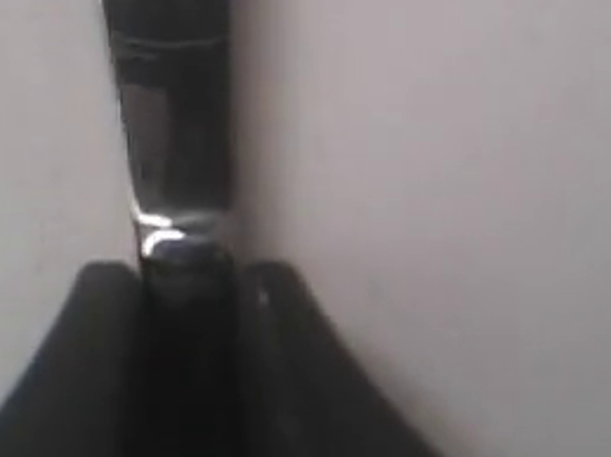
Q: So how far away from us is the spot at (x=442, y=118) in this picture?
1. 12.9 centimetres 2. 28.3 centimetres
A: 1. 12.9 centimetres
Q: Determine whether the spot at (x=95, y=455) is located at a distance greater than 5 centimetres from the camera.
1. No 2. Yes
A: 2. Yes
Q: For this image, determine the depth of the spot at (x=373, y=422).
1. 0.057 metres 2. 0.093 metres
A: 2. 0.093 metres
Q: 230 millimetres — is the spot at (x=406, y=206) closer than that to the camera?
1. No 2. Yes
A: 2. Yes
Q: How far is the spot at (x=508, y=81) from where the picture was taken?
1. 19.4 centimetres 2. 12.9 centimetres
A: 2. 12.9 centimetres
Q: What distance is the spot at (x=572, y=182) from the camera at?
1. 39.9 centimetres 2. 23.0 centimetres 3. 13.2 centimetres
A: 3. 13.2 centimetres
